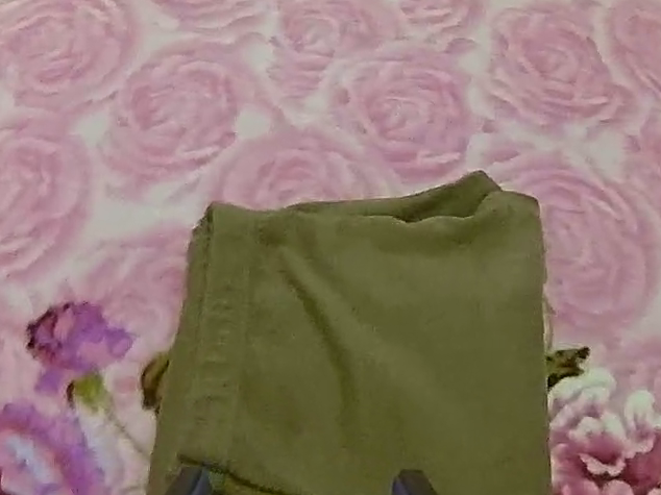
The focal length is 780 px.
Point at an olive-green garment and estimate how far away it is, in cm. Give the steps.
Position in the image: (348, 345)
Endpoints: (169, 355), (544, 348)
Apparent size = √((544 − 169)² + (355 − 348)²) = 375 px
Physical size ≈ 21.0 cm
Distance from the camera = focal length × physical size / apparent size = 780 × 21.0 / 375 = 43.7 cm
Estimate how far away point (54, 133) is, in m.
0.503
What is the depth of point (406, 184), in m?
0.507
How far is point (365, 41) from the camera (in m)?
0.565
